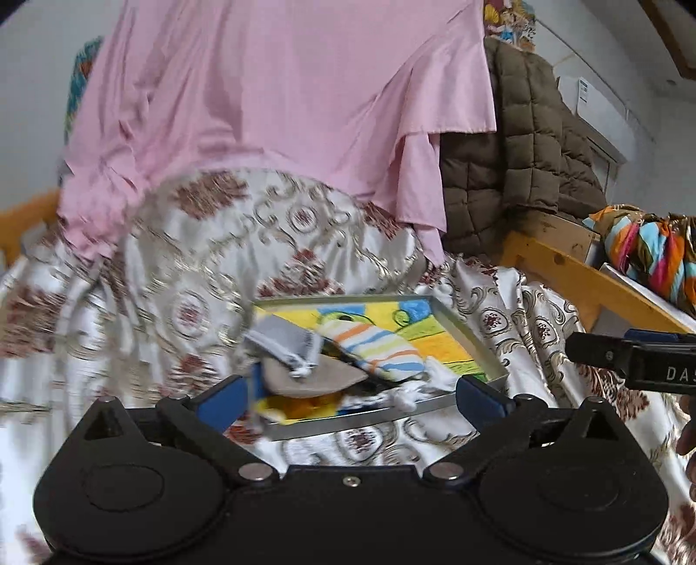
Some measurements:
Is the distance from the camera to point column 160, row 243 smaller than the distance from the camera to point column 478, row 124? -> Yes
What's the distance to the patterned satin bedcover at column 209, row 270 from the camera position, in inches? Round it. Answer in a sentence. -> The distance between the lens and the patterned satin bedcover at column 209, row 270 is 19 in.
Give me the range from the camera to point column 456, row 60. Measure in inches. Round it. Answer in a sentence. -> The camera sees point column 456, row 60 at a depth of 27 in.
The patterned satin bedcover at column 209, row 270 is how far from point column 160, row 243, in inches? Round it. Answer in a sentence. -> As the crow flies, point column 160, row 243 to the patterned satin bedcover at column 209, row 270 is 4 in.
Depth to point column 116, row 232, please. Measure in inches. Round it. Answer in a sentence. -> From the lens, point column 116, row 232 is about 21 in away.
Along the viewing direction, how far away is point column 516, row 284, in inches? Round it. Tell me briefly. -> The depth at point column 516, row 284 is 24 in.
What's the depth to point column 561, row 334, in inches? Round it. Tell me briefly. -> The depth at point column 561, row 334 is 20 in.
